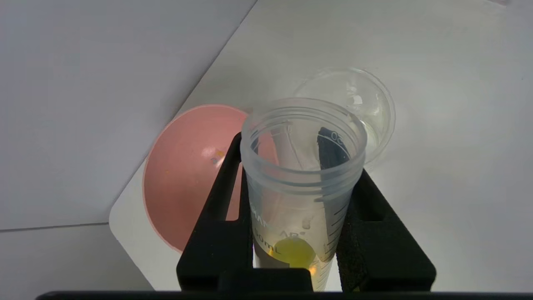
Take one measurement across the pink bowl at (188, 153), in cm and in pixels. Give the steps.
Real size ≈ 13.9 cm
Edge pixels: (153, 227), (212, 104)
Size in the image = √((212 - 153)² + (227 - 104)²) = 136 px
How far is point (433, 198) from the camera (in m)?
0.263
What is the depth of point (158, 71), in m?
0.321
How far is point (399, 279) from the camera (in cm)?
6.2
